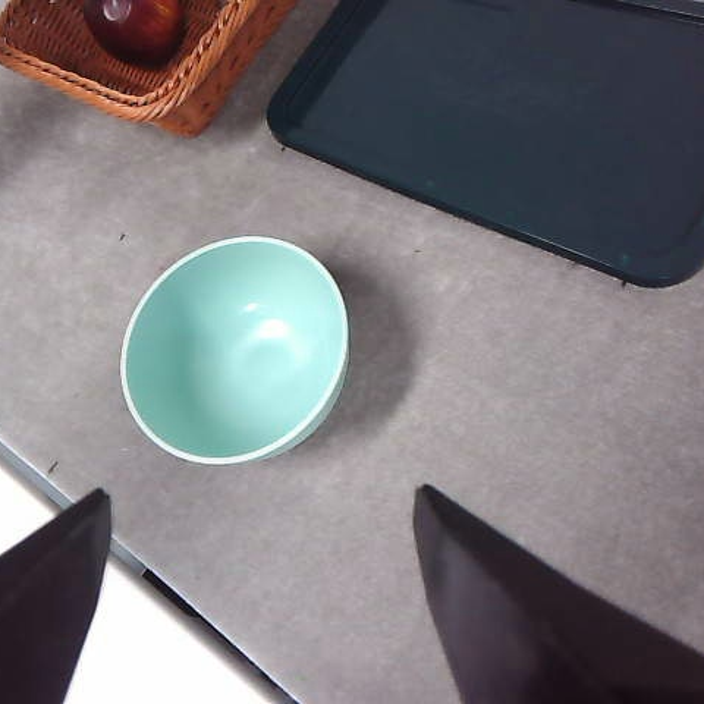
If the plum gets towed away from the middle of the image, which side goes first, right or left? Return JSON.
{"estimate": "left"}
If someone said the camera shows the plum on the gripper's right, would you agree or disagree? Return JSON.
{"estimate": "disagree"}
